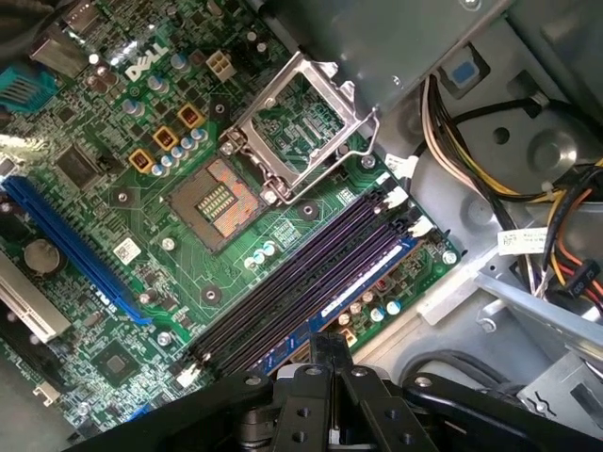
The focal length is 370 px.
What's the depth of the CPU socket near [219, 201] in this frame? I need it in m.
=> 0.212 meters
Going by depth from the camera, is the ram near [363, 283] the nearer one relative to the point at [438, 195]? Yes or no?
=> yes
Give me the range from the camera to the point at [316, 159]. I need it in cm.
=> 19.6 centimeters
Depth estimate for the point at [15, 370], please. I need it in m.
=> 0.223 meters
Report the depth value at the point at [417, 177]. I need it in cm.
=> 22.1 centimeters
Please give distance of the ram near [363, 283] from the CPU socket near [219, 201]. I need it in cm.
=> 9.3 centimeters
